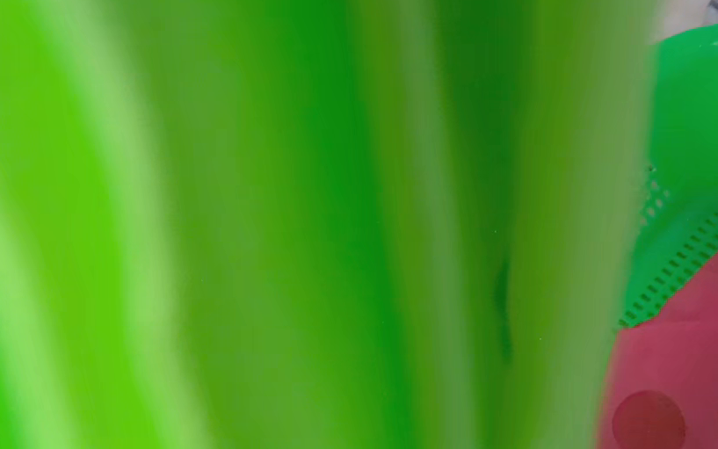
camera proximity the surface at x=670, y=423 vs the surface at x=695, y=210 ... the surface at x=670, y=423
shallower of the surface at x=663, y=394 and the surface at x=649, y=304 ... the surface at x=663, y=394
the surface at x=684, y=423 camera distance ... 27.3 centimetres
